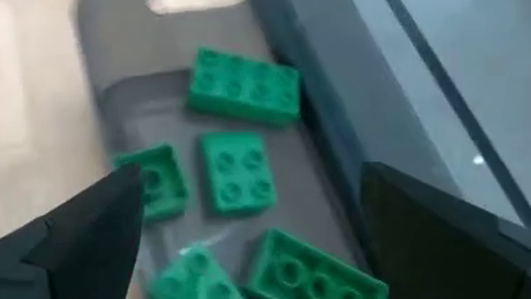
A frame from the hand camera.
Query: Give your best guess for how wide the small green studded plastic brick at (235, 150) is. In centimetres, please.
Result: 3.3
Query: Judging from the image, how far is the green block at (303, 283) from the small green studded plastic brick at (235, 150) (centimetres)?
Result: 7.1
